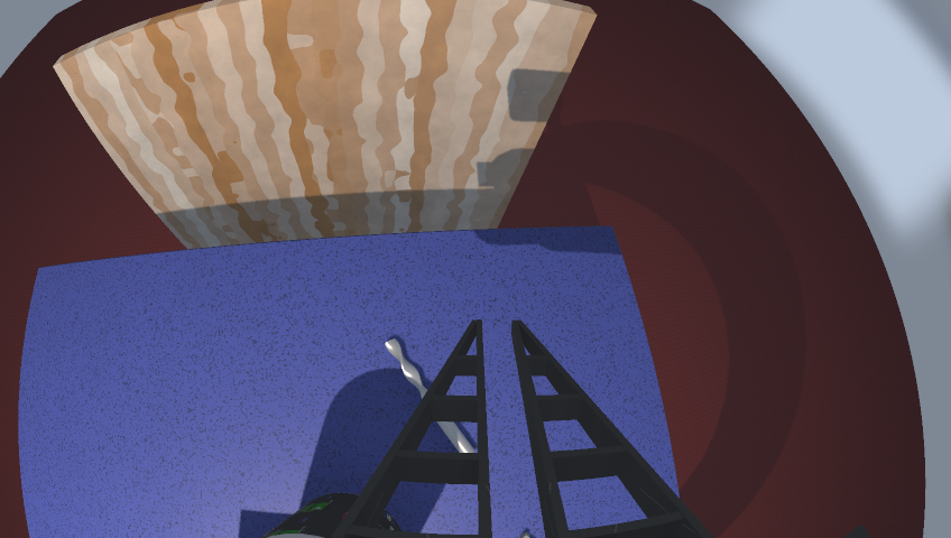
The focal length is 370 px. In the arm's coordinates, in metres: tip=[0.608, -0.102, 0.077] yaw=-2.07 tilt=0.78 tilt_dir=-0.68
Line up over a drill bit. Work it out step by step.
Drill bit: at (416, 381)
Where the gripper would land if lowered straight down: (445, 382)
Offset right in the image ~ -0.020 m
Offset up in the image ~ -0.002 m
Image right, in the arm's axes = (cos(yaw), sin(yaw)) = (cos(-2.07), sin(-2.07)) = (-0.479, -0.878)
Image up, in the arm's axes = (-sin(yaw), cos(yaw)) = (0.878, -0.479)
Move = offset right * image right + offset up * image up = -0.020 * (-0.479, -0.878) + (-0.002) * (0.878, -0.479) = (0.008, 0.019) m
Target = tip + move = (0.608, -0.102) + (0.008, 0.019) = (0.616, -0.083) m
Length of the move = sqrt(0.008**2 + 0.019**2) = 0.021 m
Already lined up (within 0.02 m)? 0.021 >= 0.02, so no
